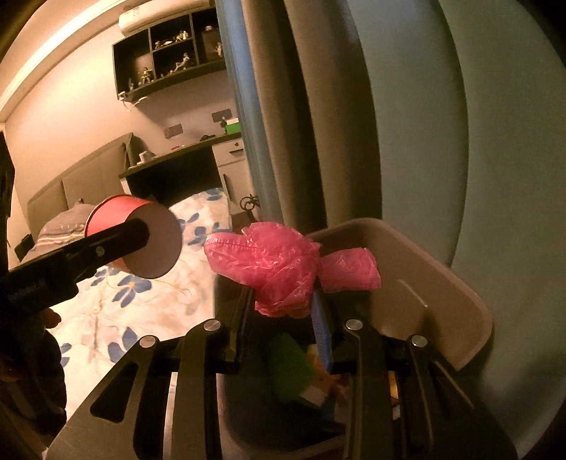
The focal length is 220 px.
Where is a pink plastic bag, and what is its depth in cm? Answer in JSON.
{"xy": [272, 259], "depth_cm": 11.3}
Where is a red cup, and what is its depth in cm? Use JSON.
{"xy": [150, 262], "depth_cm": 12.7}
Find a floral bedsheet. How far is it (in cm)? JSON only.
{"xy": [116, 307], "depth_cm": 27.5}
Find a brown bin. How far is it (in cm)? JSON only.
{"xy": [421, 297], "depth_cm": 21.4}
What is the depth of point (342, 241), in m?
0.30
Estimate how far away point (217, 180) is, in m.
1.49
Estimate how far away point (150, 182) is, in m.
1.52
